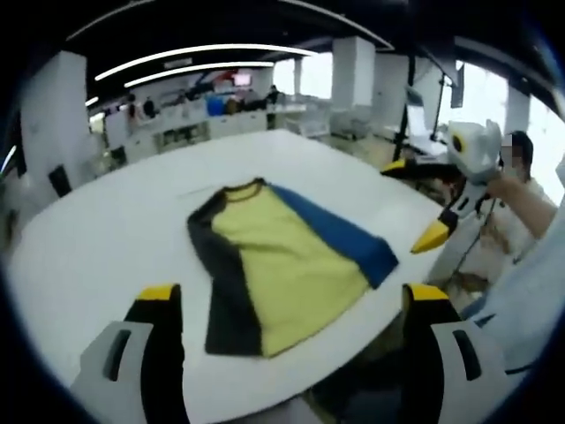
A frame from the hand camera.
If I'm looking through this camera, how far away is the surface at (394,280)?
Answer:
29.5 cm.
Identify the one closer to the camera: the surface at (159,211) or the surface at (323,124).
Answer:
The surface at (159,211).
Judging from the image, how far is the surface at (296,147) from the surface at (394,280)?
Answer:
75.9 cm.
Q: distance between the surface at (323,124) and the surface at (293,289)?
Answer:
252.3 cm.
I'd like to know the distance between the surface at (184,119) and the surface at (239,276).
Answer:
242.9 cm.
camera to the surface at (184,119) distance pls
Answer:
194.5 cm.
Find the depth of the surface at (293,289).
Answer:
28.8 cm.
